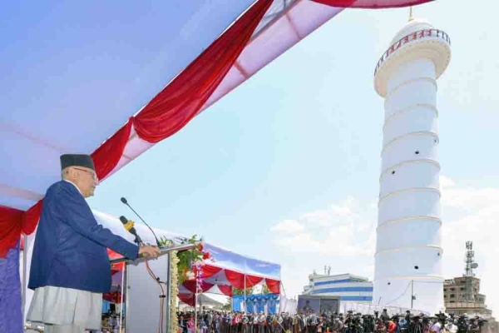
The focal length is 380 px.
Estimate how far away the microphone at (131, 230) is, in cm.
228.8
